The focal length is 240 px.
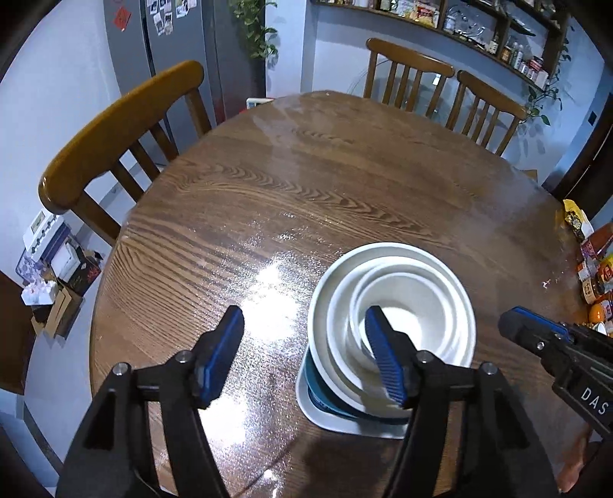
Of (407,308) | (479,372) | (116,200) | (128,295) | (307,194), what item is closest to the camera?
(479,372)

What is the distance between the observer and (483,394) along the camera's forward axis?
0.168ft

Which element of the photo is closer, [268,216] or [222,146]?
[268,216]

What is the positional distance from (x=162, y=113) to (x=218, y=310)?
43.1 cm

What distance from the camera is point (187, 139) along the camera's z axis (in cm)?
113.8

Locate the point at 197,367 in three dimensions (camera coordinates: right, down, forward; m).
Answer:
(-0.040, 0.042, 0.071)

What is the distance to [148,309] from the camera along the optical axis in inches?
8.44

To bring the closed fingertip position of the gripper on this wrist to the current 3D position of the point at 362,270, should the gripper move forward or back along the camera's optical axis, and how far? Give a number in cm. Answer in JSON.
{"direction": "forward", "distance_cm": 4.8}

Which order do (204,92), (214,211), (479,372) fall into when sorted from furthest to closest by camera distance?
1. (204,92)
2. (214,211)
3. (479,372)

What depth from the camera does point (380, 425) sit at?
154 mm

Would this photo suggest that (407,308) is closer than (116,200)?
Yes

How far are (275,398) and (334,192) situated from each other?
26.5cm

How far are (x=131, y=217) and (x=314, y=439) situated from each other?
36.8 cm

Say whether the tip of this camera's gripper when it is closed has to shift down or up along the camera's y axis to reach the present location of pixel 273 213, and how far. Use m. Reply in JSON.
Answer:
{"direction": "up", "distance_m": 0.082}

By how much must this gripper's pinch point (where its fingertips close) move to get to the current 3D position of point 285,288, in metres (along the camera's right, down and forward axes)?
(-0.024, 0.005, 0.112)

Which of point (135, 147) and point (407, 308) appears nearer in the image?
point (407, 308)

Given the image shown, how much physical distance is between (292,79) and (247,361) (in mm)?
1411

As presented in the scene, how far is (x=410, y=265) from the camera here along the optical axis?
17.0 cm

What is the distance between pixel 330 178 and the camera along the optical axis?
0.335 meters

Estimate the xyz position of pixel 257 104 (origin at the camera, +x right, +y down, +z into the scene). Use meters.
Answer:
(-0.261, -0.756, 1.032)

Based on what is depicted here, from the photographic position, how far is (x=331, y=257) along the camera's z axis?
0.871 feet

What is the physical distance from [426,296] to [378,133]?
1.247ft

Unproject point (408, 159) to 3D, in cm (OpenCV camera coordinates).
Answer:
(18.4, -16.7, 38.2)

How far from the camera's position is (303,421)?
173 millimetres

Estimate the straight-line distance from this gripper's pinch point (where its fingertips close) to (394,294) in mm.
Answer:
83

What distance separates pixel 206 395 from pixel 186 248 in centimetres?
23.1

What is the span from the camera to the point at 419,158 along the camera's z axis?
1.282 ft
